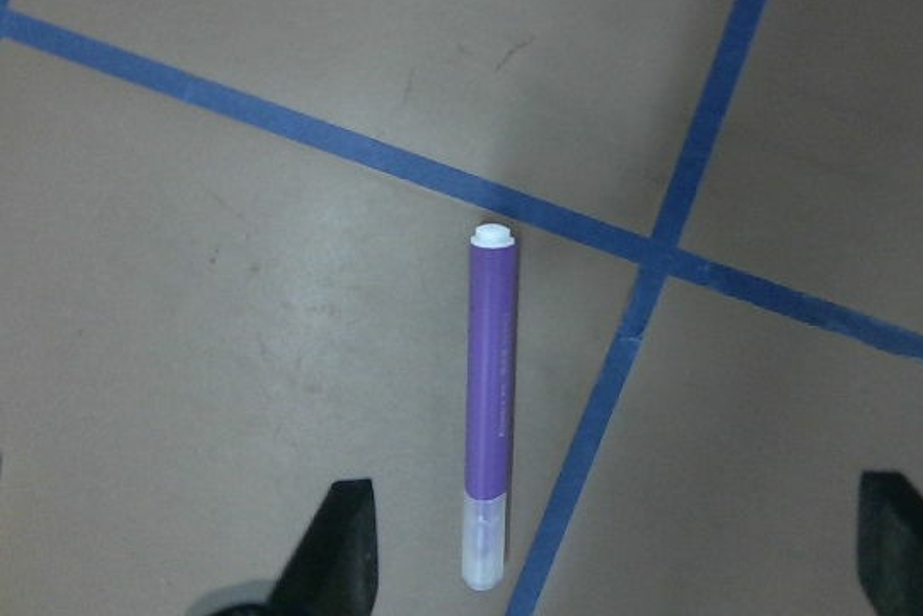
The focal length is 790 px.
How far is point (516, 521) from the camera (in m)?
0.297
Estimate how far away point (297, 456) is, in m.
0.294
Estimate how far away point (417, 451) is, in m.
0.293
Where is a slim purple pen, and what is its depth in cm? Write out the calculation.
Pixel: (490, 350)
Edges: (466, 406), (510, 407)
Apparent span = √((510 − 466)² + (407 − 406)²) = 44 px
Physical span ≈ 1.6 cm
Distance = focal length × physical span / apparent span = 790 × 1.6 / 44 = 28.7 cm
